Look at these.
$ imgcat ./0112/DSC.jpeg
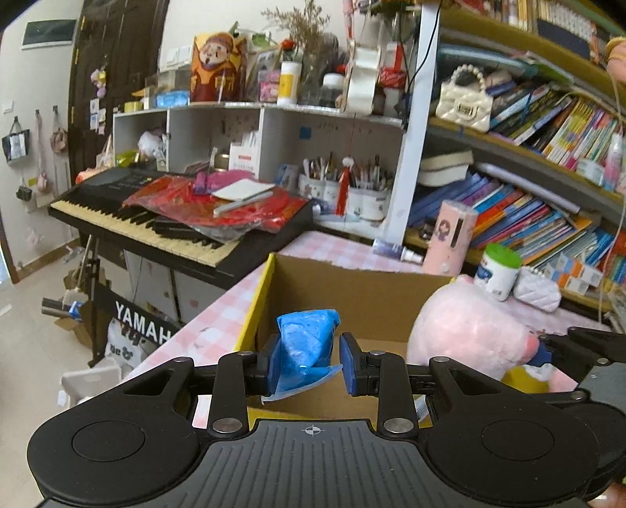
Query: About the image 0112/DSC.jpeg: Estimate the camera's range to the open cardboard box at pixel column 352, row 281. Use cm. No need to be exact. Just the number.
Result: 36
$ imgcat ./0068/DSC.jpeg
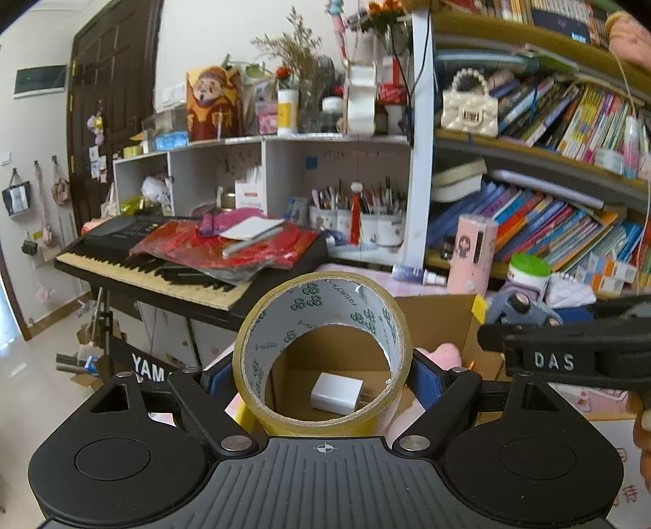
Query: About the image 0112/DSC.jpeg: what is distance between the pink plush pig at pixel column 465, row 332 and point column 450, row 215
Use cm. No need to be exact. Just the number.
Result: 45
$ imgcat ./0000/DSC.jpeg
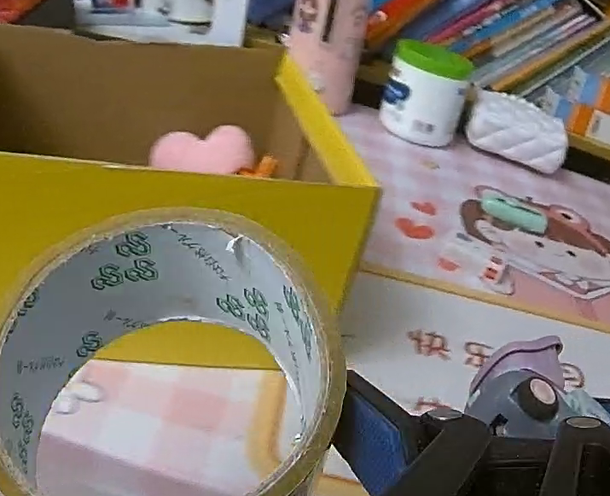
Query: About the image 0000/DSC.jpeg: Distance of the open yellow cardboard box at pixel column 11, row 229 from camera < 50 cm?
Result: yep
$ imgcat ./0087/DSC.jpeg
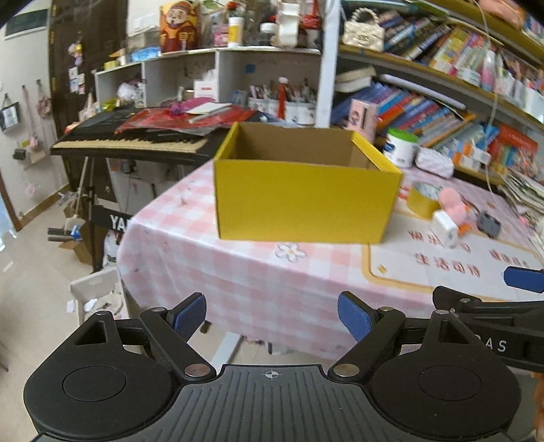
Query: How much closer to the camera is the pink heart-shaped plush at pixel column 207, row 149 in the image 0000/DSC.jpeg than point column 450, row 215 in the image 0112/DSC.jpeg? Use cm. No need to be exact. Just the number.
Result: 8
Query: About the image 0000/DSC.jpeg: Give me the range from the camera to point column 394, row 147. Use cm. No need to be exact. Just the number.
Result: 69
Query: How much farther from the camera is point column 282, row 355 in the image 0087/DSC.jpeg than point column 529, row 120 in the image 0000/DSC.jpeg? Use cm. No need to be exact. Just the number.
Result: 20
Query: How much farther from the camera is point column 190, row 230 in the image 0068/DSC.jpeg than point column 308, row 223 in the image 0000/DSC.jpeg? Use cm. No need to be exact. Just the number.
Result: 43
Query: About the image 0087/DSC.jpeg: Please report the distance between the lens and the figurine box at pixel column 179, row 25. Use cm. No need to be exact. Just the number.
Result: 67
